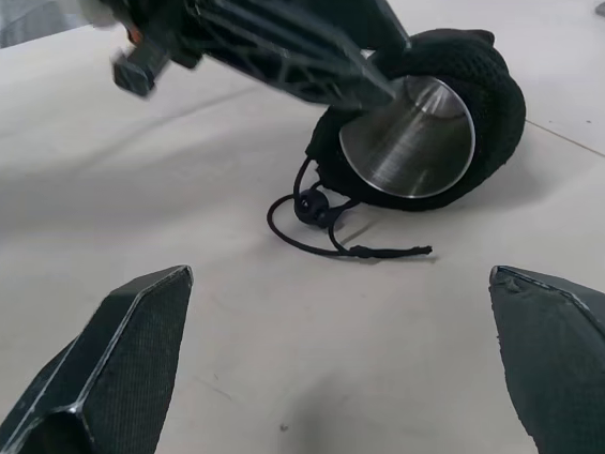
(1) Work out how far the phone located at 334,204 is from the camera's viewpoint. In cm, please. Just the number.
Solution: Not in frame
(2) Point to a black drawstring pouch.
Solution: 459,66
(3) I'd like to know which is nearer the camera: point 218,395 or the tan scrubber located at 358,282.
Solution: Not visible
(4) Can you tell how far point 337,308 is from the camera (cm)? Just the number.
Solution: 15.7
